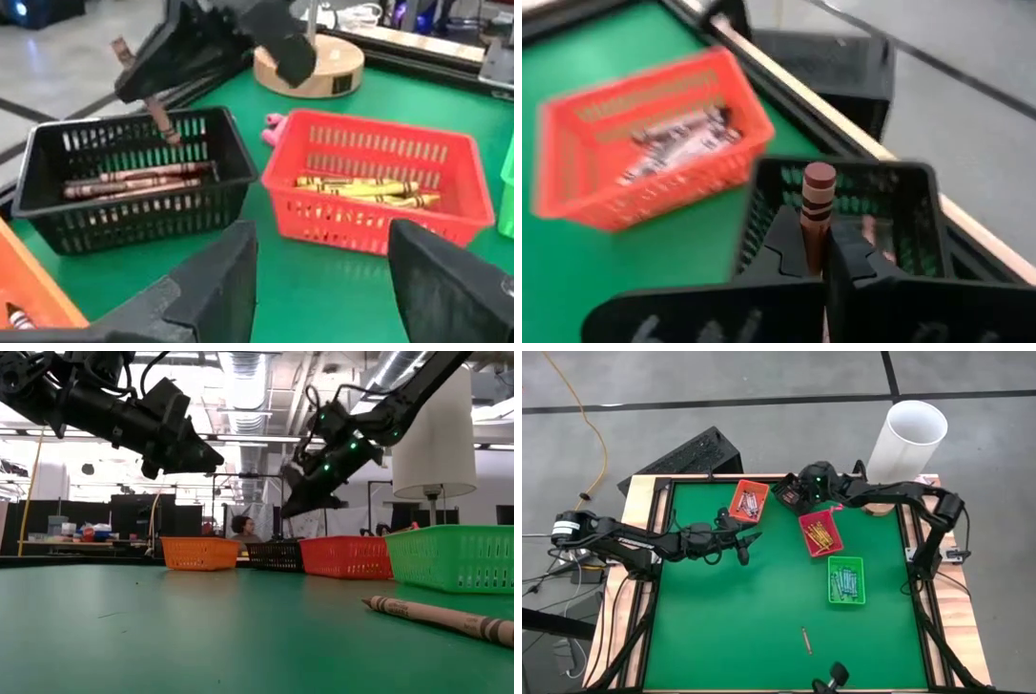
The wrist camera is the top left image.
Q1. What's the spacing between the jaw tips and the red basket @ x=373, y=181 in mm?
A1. 277 mm

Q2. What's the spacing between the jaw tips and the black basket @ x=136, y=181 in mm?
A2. 275 mm

